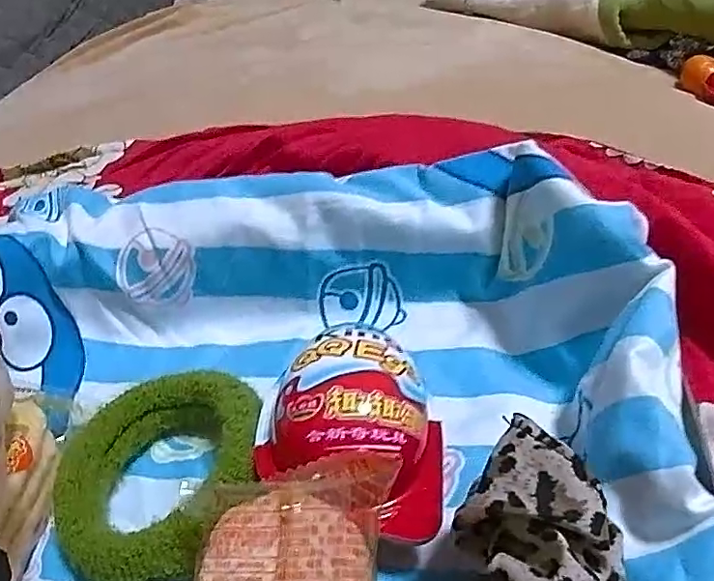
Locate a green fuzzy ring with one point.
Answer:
(101, 533)

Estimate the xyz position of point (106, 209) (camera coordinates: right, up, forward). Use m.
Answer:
(-0.113, 0.042, 0.257)

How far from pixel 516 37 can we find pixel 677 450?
2.223 ft

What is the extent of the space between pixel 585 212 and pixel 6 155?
513mm

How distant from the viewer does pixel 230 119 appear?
466 mm

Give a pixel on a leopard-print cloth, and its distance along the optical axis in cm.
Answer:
(547, 561), 11.7 cm

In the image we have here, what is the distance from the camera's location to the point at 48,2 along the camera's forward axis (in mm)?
897

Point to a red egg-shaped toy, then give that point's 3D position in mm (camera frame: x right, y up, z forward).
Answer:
(354, 425), at (-1, -34, 149)

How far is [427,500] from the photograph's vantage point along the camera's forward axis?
0.152 metres

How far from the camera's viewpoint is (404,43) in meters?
0.662

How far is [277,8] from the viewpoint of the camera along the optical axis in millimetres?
933

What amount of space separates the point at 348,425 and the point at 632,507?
78mm

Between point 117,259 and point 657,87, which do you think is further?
point 657,87

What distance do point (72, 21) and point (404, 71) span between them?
76.0cm

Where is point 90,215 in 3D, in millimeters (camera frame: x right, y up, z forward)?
(-121, 40, 254)

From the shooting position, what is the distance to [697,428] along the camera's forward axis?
14.9 centimetres

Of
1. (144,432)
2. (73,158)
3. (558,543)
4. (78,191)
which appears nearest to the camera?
(558,543)

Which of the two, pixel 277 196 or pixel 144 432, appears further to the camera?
pixel 277 196

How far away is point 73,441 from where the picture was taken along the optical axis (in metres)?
0.180

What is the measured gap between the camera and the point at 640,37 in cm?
64.7
